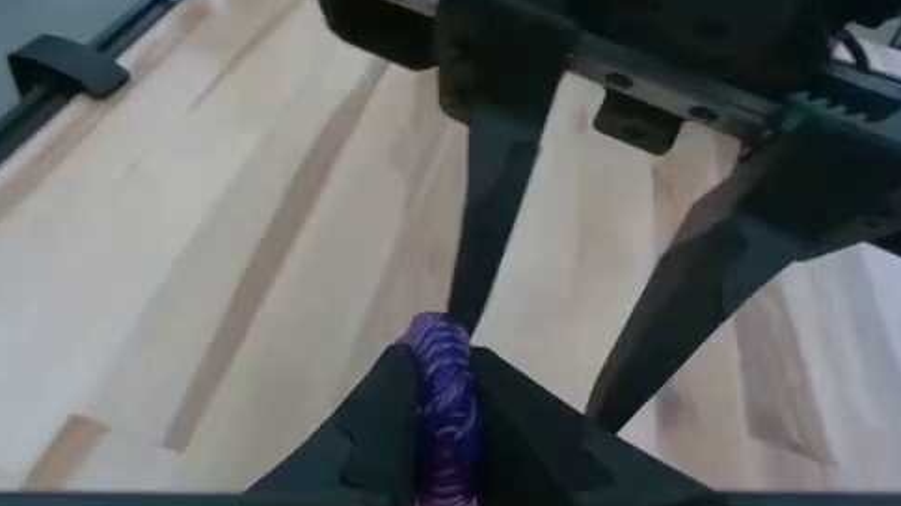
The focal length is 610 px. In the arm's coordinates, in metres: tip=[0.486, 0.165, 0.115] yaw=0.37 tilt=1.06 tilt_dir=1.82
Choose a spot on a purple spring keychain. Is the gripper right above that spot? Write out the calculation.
Purple spring keychain: pixel (443, 426)
Where the gripper would land: (442, 366)
Error right in the picture ≈ -0.005 m
Error up in the picture ≈ -0.018 m
Picture right, in the arm's axes = (cos(yaw), sin(yaw)) = (cos(0.37), sin(0.37)) = (0.932, 0.362)
Picture up, in the arm's axes = (-sin(yaw), cos(yaw)) = (-0.362, 0.932)
Move = error right * picture right + error up * picture up = -0.005 * (0.932, 0.362) + (-0.018) * (-0.362, 0.932) = (0.002, -0.019) m
Target = tip + move = (0.486, 0.165) + (0.002, -0.019) = (0.488, 0.146) m
Distance to move = sqrt(0.002^2 + (-0.019)^2) = 0.019 m
Lined up (within 0.02 m)? 0.019 < 0.02, so yes
